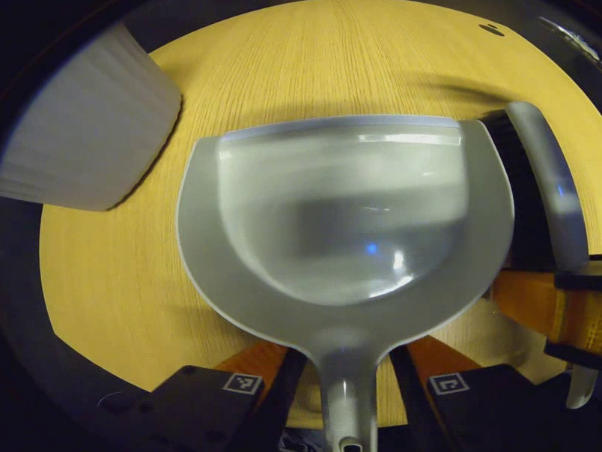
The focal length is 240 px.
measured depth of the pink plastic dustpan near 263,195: not visible
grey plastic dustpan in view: yes
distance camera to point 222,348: 14.4 cm
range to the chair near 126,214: not in view
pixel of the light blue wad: light blue wad not found
